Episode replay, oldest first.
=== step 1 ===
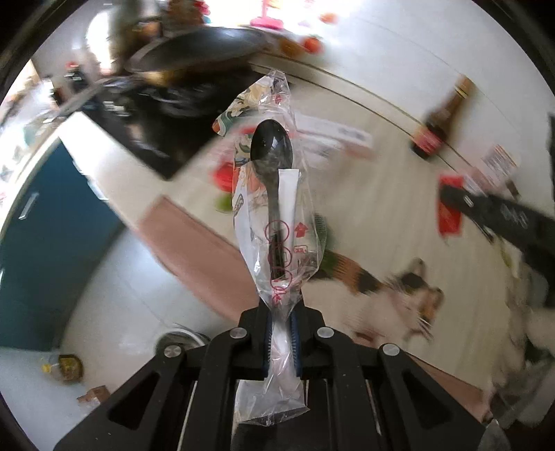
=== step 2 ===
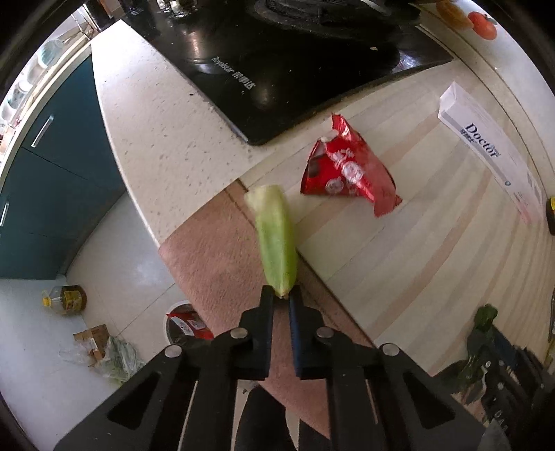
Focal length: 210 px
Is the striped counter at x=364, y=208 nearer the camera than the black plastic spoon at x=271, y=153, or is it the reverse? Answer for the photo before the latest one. Going with the black plastic spoon.
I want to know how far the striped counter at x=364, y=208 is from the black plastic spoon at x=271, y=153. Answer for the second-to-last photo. approx 26.1 cm
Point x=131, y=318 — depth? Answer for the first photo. About 90.9 cm.
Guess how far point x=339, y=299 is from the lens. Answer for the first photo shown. The camera is 28.2 cm from point x=339, y=299.
